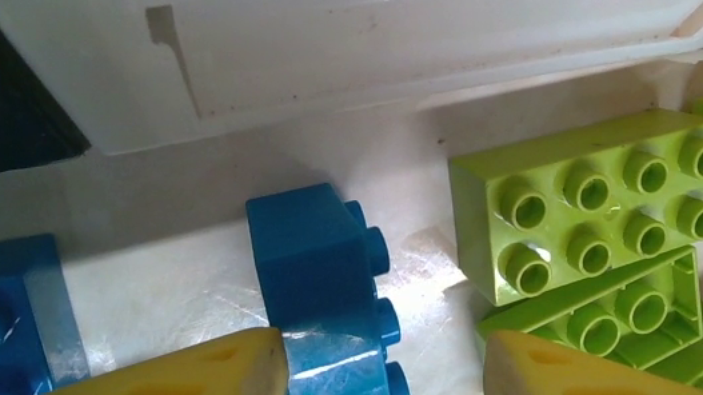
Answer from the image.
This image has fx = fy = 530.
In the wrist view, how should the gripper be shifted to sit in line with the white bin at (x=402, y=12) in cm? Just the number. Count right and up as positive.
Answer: +0.2, +5.8
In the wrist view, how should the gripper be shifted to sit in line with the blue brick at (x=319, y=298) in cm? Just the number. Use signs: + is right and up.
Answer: -1.1, +1.0
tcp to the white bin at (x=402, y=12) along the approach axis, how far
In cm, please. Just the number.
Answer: 0.7
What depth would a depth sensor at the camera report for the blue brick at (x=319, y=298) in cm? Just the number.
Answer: 9.2
